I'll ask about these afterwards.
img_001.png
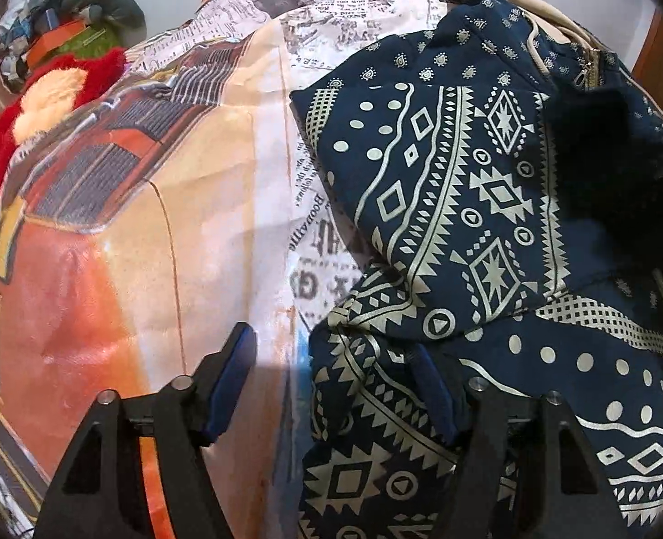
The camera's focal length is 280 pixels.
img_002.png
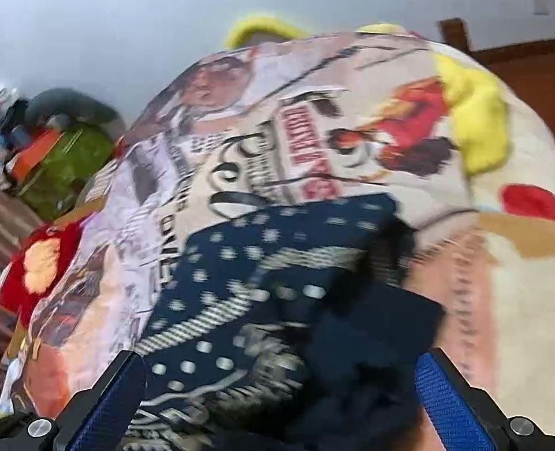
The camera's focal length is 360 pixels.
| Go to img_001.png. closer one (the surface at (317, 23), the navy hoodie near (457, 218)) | navy hoodie near (457, 218) |
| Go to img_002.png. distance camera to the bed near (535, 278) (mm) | 213 |
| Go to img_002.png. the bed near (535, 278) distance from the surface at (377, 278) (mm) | 127 |
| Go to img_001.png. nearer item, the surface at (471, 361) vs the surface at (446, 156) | surface at (471, 361) |
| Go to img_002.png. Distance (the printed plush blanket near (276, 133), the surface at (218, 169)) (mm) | 94 |
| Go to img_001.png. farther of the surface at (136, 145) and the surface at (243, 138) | surface at (243, 138) |
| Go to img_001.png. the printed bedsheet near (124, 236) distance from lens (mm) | 93 |
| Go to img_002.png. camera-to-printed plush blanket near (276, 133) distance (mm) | 479 |
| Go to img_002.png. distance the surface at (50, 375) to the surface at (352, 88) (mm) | 663 |
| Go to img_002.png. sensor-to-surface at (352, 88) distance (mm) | 499 |
